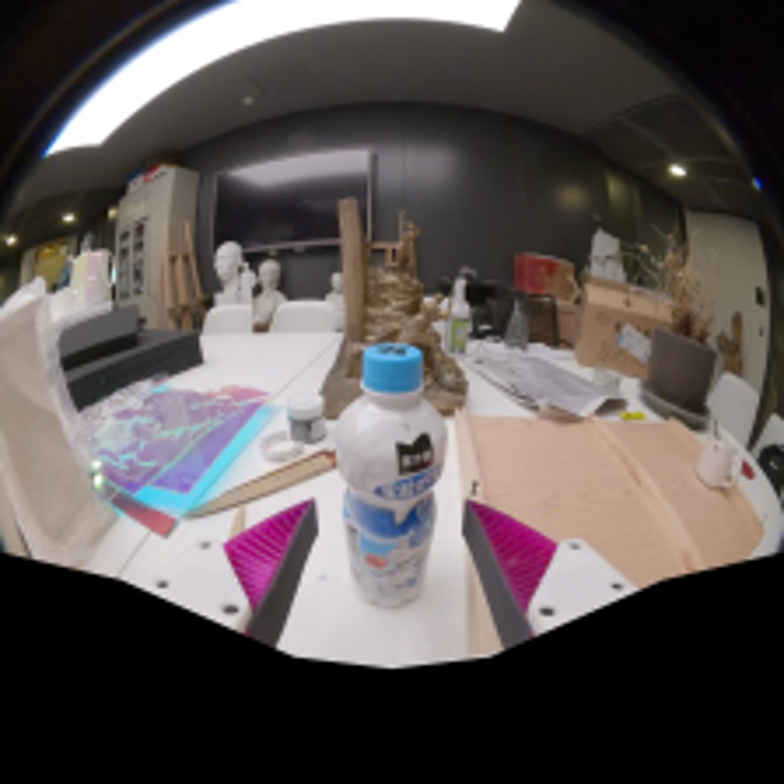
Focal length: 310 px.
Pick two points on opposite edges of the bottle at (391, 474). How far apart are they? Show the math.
Actual size ≈ 5.1 cm
Opposite edges: (341, 474), (439, 474)
Apparent size = 439 - 341 = 98 px
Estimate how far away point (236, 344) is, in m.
1.002
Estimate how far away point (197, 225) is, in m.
2.229
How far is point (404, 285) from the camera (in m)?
0.653
